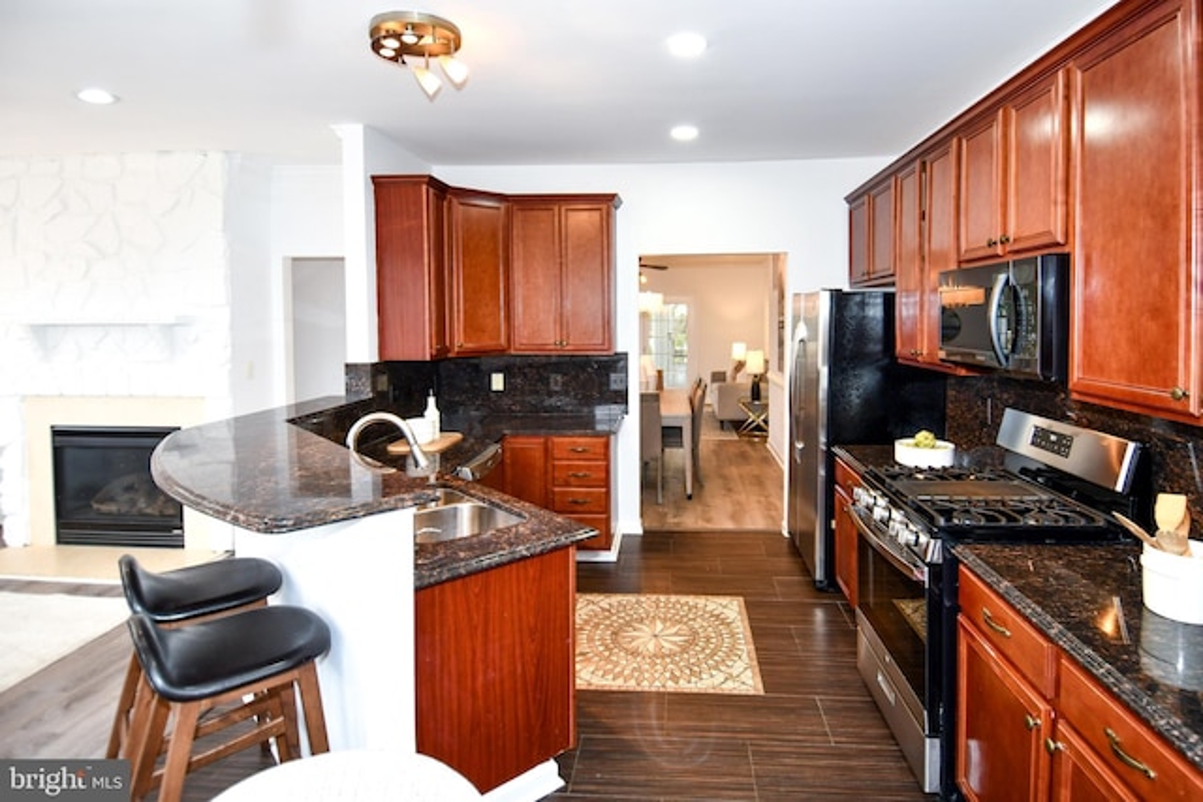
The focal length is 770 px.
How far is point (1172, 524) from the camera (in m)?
1.672
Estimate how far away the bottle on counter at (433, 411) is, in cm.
361.6
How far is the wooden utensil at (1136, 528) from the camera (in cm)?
167.1
